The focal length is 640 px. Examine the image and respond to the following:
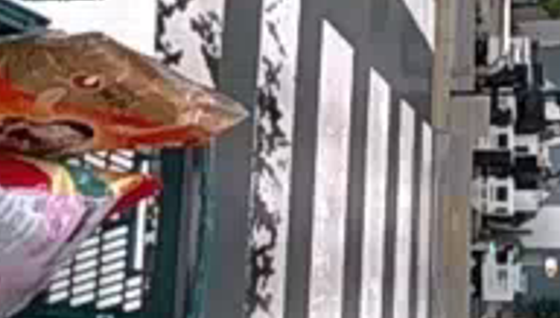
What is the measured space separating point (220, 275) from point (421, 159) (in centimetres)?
392.2

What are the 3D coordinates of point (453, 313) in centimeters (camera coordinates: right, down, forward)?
(193.2, 172.5, 686.7)

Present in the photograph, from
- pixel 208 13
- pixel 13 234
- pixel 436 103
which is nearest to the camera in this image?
pixel 13 234

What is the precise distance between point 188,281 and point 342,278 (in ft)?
10.871

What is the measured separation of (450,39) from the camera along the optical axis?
21.888ft

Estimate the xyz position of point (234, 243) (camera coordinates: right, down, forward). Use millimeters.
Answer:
(-172, 333, 2503)

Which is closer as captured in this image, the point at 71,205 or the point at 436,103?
the point at 71,205

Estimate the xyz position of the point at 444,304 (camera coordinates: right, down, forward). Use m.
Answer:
(1.767, 1.567, 6.621)

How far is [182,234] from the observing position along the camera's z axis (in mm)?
496

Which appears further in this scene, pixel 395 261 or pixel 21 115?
pixel 395 261

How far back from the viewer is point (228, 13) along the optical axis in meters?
2.457

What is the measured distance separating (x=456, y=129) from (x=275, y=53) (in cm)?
428.2

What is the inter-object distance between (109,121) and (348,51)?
3.562m

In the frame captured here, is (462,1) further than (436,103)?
Yes

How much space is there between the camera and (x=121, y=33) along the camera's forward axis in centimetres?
69.1

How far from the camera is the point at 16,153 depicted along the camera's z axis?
1.298 feet

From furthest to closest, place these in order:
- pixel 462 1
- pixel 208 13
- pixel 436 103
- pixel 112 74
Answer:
pixel 462 1 → pixel 436 103 → pixel 208 13 → pixel 112 74

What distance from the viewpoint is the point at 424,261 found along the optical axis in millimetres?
6067

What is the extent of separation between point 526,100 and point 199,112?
993.1 cm

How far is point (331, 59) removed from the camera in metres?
3.537

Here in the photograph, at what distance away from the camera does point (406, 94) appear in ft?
17.465

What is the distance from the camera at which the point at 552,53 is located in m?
13.563

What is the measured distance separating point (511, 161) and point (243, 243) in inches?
285.84
